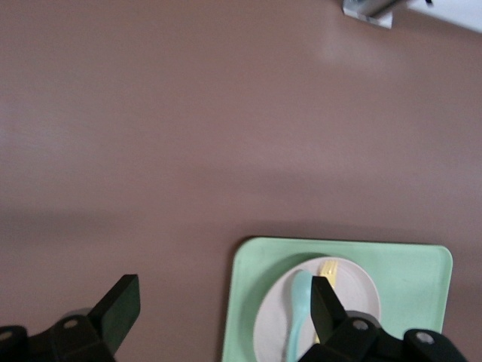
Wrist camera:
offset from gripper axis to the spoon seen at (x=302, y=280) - 9.1 centimetres right and 9.1 centimetres down
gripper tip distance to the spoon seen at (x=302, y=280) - 26.3 centimetres
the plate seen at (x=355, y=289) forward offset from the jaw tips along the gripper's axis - 25.5 centimetres
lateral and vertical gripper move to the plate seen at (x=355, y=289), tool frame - 17.6 centimetres right and 11.6 centimetres down
